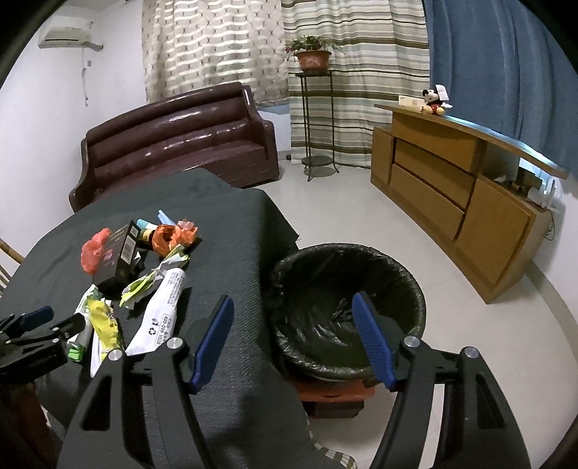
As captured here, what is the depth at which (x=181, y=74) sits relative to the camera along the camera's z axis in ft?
4.871

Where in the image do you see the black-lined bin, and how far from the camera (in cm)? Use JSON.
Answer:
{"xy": [346, 307], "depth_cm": 38.5}

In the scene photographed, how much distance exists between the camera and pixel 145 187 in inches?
19.69

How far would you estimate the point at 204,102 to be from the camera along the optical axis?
5.437ft

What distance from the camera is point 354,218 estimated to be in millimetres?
1287

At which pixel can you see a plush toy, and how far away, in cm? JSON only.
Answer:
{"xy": [435, 101], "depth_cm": 85.2}

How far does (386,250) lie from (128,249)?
1075mm

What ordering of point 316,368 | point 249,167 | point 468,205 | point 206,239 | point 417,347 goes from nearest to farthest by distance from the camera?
1. point 417,347
2. point 316,368
3. point 206,239
4. point 468,205
5. point 249,167

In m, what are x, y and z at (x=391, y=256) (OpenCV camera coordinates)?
(0.483, 0.068, 1.008)

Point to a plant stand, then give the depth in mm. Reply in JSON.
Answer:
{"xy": [314, 118], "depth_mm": 1756}

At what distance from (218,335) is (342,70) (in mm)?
2087

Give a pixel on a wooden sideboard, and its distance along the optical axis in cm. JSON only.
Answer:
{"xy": [459, 191], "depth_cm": 75.5}

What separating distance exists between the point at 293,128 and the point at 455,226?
5.656ft

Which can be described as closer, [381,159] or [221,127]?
[381,159]

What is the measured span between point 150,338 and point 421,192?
1.275 m

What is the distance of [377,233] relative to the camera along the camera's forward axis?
3.789 feet

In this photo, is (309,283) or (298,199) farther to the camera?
(298,199)

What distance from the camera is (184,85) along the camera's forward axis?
156.9 centimetres

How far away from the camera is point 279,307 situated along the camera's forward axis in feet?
0.838

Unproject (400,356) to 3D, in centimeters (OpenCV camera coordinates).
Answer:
(3.9, 4.1, 6.6)

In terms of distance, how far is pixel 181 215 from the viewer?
0.996 ft
